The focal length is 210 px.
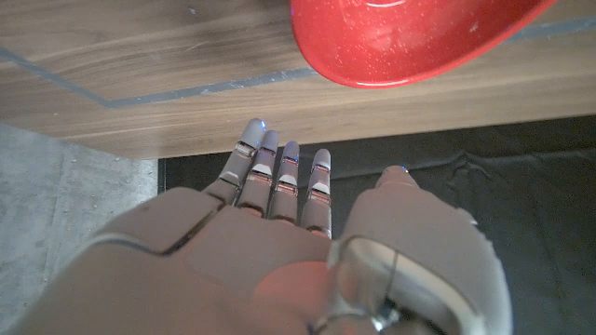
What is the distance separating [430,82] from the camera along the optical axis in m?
0.293

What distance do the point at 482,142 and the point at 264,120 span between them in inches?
18.13

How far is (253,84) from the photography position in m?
0.280

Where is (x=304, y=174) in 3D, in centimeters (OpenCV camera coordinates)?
(0.8, -0.1, 51.2)

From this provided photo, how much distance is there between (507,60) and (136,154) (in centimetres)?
75.0

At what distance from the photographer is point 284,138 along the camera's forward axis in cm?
47.1

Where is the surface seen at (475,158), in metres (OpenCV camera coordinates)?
(0.368, -0.032, 0.439)

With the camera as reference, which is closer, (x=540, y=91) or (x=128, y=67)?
(x=128, y=67)

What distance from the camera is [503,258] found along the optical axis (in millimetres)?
400

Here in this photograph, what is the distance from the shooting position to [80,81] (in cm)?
25.9

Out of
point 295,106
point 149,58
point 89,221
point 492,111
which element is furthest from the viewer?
point 89,221

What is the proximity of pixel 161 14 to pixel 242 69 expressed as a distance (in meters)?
0.088

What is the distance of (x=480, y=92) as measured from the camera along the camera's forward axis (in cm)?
32.5

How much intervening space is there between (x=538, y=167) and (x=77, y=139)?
3.078ft

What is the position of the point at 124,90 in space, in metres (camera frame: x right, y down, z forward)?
(-0.241, -0.106, 0.281)

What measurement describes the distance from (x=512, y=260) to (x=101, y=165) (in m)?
0.907

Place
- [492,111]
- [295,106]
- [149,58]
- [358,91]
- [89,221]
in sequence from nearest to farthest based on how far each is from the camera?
[149,58] → [358,91] → [295,106] → [492,111] → [89,221]

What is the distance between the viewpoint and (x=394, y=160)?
470mm

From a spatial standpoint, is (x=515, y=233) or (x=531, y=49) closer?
(x=531, y=49)

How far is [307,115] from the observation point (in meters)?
0.376

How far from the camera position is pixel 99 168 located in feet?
1.613

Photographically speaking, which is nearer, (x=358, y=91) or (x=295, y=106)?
(x=358, y=91)

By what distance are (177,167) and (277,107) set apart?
42.0cm
